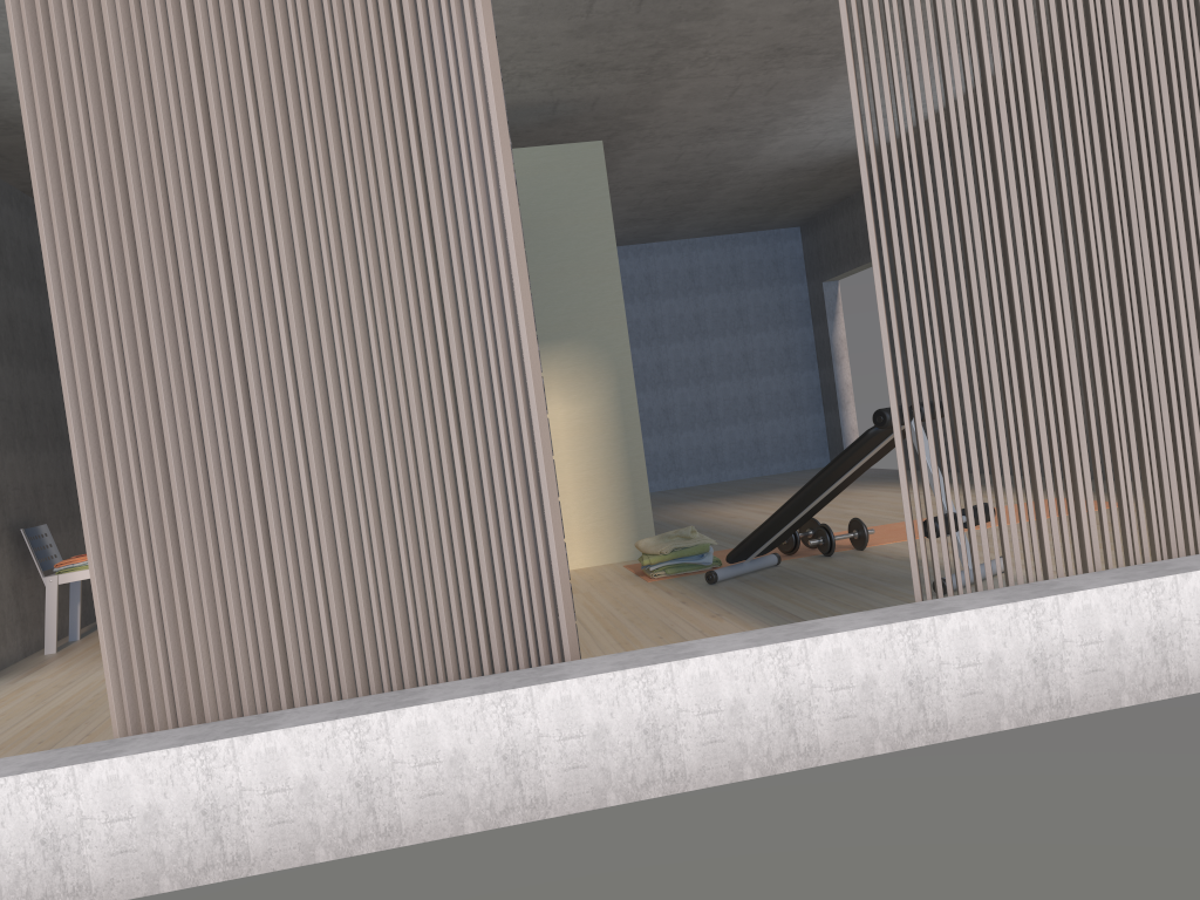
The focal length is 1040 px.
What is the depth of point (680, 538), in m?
5.522
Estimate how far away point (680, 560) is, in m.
5.537
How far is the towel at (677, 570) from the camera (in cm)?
560.3
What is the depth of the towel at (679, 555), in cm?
556.3
